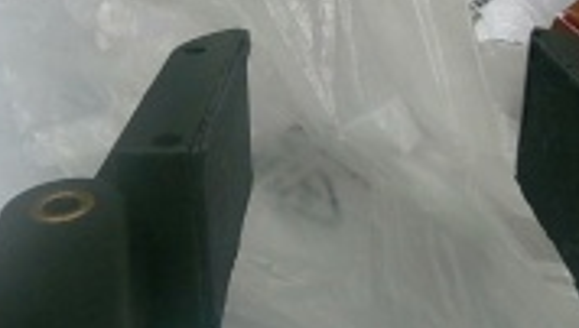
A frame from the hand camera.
For this image, determine the depth of pixel (444,225).
Options: 178 mm | 387 mm | 262 mm | 120 mm
120 mm
Let me know the depth of pixel (95,157).
Options: 168 mm | 117 mm
168 mm
For pixel (294,157) and pixel (209,47), how much farther from the camera is the first?
Options: 158 mm | 78 mm
78 mm
Judge whether pixel (297,274) lies more than 100 mm away from the camera.
Options: Yes | No
Yes
Can you measure pixel (297,274) to pixel (444,225)?
Options: 46 mm | 32 mm | 22 mm
46 mm
Tell me the distance from the camera to pixel (512,4).
Options: 226 mm | 51 mm | 107 mm | 24 mm
226 mm
Could you estimate how far pixel (496,193) is from the camera?
Options: 60 mm | 119 mm
119 mm
Measure how far pixel (209,47) and pixel (496,193) are from each other.
Options: 377 mm | 197 mm | 103 mm | 54 mm
54 mm
